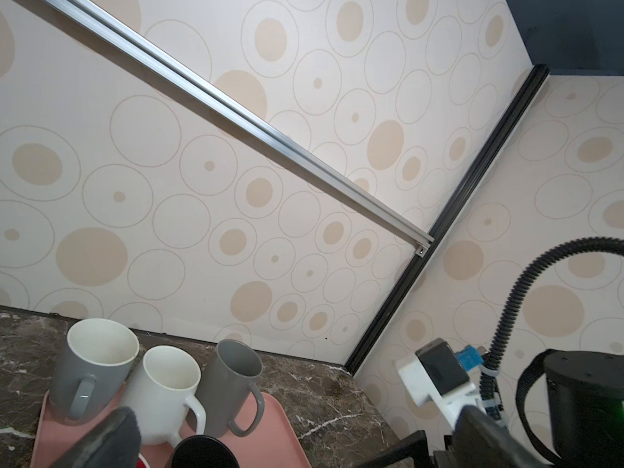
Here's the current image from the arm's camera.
On which side should I place a label so it stays clear of the handle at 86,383, left or right?
Right

In a mirror-image copy of this photo, is the dark grey mug at 236,376 to the left or right of the handle?
Left

Would you be wrong to say the white mug at 158,393 is in neither the centre nor the left of the picture?
Yes

Which thirds line would the white mug at 158,393 have to cross the centre of the frame to reach: right or left?
Right

